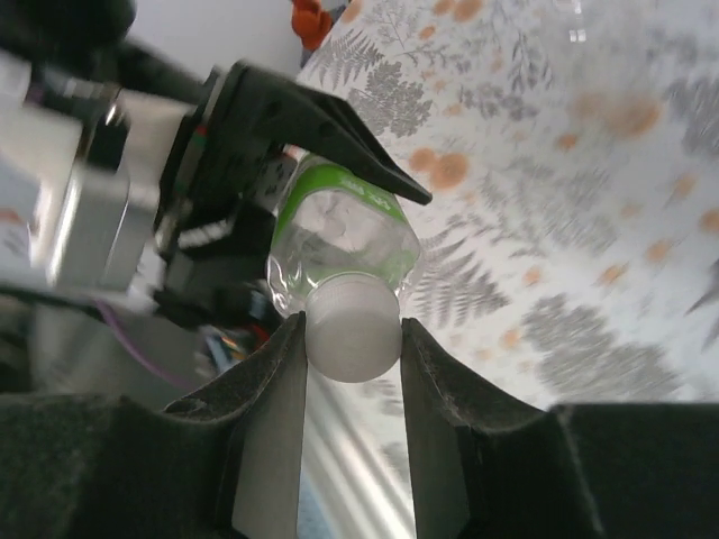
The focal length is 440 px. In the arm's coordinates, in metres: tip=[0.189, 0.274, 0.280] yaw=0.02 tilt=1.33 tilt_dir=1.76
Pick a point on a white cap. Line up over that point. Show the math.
White cap: at (353, 334)
Where the gripper would land: (356, 324)
Gap right in the image ≈ 0.005 m
Gap up in the image ≈ -0.005 m
Image right, in the arm's axes = (cos(yaw), sin(yaw)) = (cos(0.02), sin(0.02)) = (1.000, 0.020)
Image up, in the arm's axes = (-sin(yaw), cos(yaw)) = (-0.020, 1.000)
Move = gap right * image right + gap up * image up = 0.005 * (1.000, 0.020) + (-0.005) * (-0.020, 1.000) = (0.005, -0.005) m
Goal = tip + move = (0.189, 0.274) + (0.005, -0.005) = (0.194, 0.269) m
Distance to move = sqrt(0.005^2 + (-0.005)^2) = 0.007 m
Already lined up (within 0.02 m)? 0.007 < 0.02, so yes
